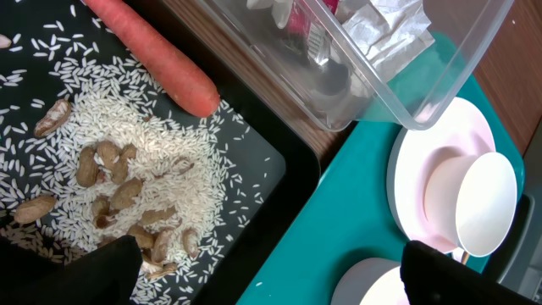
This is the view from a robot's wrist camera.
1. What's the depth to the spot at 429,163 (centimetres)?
32.6
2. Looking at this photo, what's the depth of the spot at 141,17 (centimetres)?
18.9
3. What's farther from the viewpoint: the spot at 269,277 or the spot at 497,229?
spot at 497,229
